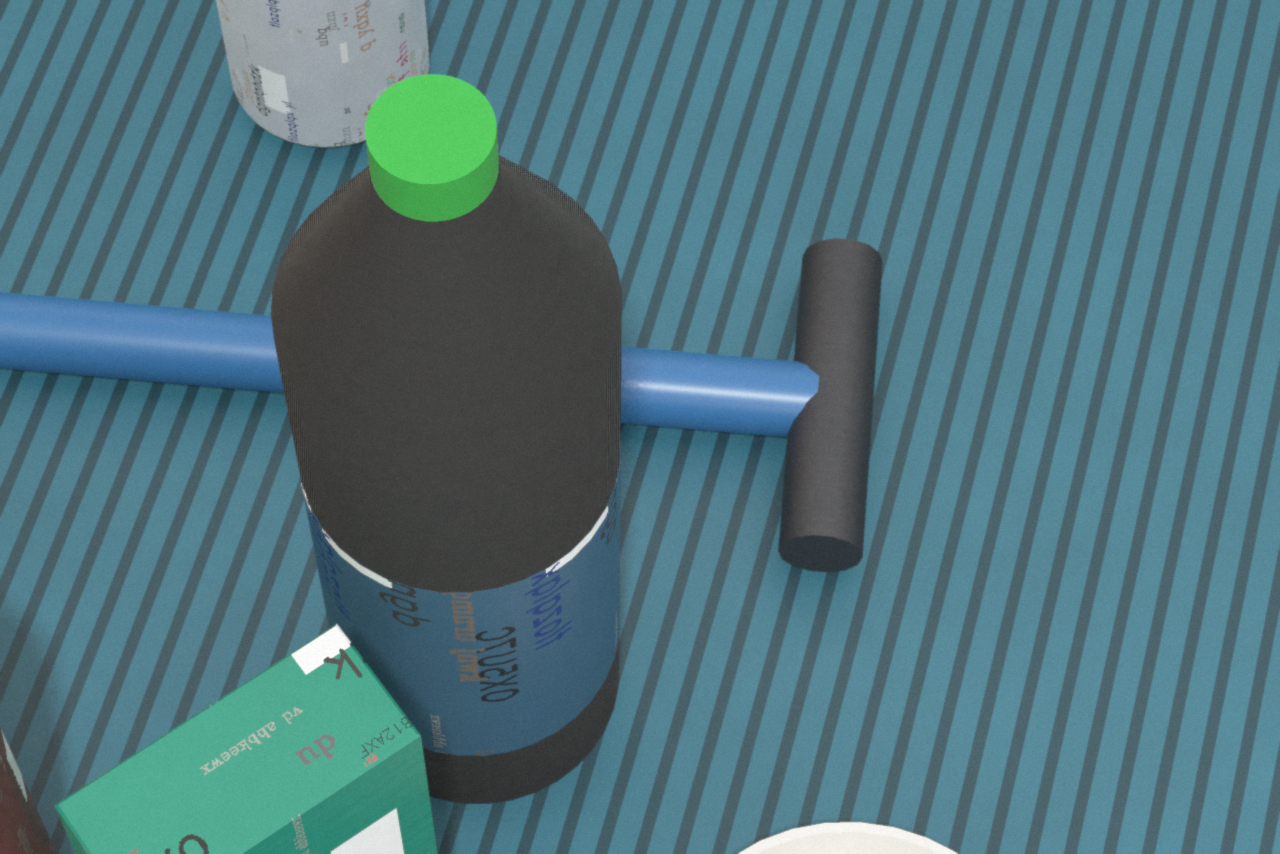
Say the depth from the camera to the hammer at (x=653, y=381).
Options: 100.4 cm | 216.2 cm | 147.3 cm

100.4 cm

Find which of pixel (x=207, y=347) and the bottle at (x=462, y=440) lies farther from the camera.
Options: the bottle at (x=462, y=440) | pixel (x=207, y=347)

pixel (x=207, y=347)

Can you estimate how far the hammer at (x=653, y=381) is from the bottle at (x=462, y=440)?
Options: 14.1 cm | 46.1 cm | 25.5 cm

25.5 cm

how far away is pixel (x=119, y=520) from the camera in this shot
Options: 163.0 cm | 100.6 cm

100.6 cm

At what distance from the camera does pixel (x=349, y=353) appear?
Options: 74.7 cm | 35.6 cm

74.7 cm

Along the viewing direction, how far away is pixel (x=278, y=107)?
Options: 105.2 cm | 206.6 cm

105.2 cm

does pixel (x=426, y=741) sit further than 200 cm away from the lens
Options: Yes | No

No

